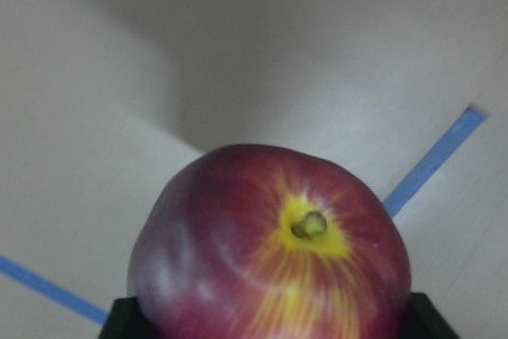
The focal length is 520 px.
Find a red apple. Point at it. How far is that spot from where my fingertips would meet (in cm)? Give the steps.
Where the fingertips would meet: pixel (267, 315), depth ≈ 16.0 cm
Red apple: pixel (269, 268), depth ≈ 13.1 cm
Forward = object depth - fingertip depth = 13.1 - 16.0 = -2.9 cm
Right of the fingertips ≈ -0.2 cm
Down from the fingertips ≈ -2.2 cm
Straight-line distance = √(forward² + right² + down²) = √((-2.9)² + (-0.2)² + (-2.2)²) = 3.6 cm
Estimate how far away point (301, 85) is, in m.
0.23
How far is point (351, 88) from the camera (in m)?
0.23
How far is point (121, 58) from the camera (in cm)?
22.6
